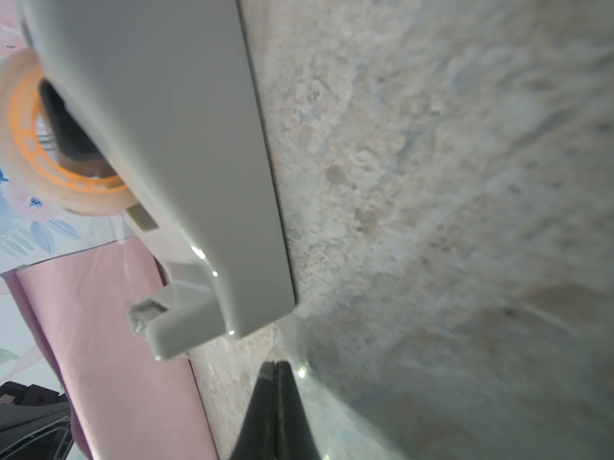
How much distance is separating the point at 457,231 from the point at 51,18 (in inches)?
3.57

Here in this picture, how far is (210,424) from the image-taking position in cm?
20.9

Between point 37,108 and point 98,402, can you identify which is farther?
point 98,402

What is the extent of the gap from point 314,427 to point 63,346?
0.529ft

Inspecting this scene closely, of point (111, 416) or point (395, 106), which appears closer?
point (395, 106)

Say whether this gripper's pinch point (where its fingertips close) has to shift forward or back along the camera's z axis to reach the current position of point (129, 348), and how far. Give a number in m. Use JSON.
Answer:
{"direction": "forward", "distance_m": 0.077}

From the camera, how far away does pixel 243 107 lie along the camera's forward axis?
2.94 inches

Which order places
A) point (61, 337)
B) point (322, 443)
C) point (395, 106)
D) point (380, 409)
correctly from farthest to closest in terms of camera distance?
point (61, 337) > point (322, 443) > point (380, 409) > point (395, 106)

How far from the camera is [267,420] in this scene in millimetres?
66

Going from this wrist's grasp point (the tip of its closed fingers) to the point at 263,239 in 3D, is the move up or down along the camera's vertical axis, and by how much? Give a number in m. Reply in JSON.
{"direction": "up", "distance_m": 0.048}

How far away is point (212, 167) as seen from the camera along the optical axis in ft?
0.22

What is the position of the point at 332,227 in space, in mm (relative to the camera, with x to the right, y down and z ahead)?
(6, -1, 73)

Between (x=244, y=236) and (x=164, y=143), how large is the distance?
3.1 cm

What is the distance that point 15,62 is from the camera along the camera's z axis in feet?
0.19

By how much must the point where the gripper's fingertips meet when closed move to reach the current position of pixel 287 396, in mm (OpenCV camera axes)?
(7, -5, -19)

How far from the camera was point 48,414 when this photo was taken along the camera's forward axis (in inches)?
6.86

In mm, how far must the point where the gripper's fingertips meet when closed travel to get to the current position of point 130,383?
146

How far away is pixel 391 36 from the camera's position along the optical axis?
52mm

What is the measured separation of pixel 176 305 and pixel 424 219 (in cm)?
6.9

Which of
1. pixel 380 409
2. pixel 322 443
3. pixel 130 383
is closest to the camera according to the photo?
pixel 380 409

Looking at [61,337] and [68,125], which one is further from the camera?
[61,337]

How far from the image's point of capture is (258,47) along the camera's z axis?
0.241 ft

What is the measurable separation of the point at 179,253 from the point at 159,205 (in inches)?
0.69

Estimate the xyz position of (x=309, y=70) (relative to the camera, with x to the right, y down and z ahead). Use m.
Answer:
(0.000, -0.037, 0.065)

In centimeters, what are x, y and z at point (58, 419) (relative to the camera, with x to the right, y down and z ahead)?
(-18.7, 13.5, 17.2)

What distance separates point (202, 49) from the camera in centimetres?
6.7
